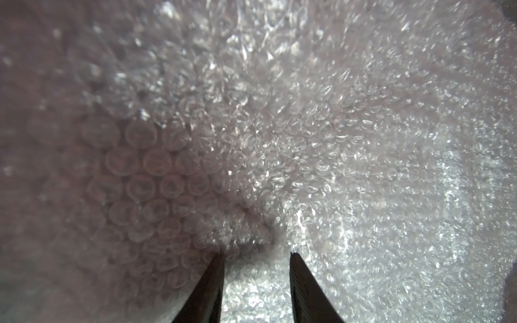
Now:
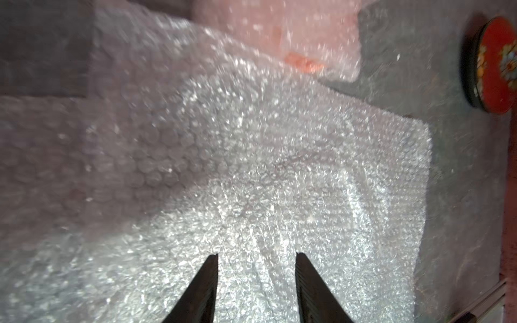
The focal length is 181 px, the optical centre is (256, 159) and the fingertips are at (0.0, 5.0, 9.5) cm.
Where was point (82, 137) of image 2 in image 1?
out of view
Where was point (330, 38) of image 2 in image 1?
out of view
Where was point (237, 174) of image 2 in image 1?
[283, 117]
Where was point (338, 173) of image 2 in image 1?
[438, 131]
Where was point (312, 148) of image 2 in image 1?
[404, 85]
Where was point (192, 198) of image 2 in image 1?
[206, 153]
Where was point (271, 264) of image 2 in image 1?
[325, 265]
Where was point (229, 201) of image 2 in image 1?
[267, 164]
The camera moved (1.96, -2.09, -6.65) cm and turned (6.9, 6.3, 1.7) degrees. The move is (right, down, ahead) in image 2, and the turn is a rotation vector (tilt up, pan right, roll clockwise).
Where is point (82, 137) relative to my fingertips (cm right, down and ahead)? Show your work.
Same point in image 1: out of view, so can't triangulate
Depth by eye ≈ 11.8 cm
Right of the camera = (x − centre x) × depth ÷ focal length = (82 − 256) × 11.8 ÷ 181 = -11.3 cm
Down from the camera = (y − centre y) × depth ÷ focal length = (137 − 159) × 11.8 ÷ 181 = -1.4 cm
From the fingertips = (right, down, depth) − fingertips = (-11.3, -1.4, 11.8) − (0.0, 5.0, 9.5) = (-11.3, -6.4, 2.3) cm
Between the fingers? no
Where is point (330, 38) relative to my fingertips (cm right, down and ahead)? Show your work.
Same point in image 1: out of view, so can't triangulate
Depth by eye ≈ 14.8 cm
Right of the camera ≈ 6.0 cm
Down from the camera ≈ -9.3 cm
From the fingertips = (right, down, depth) − fingertips = (6.0, -9.3, 14.8) − (0.0, 5.0, 9.5) = (6.0, -14.3, 5.3) cm
Between the fingers? no
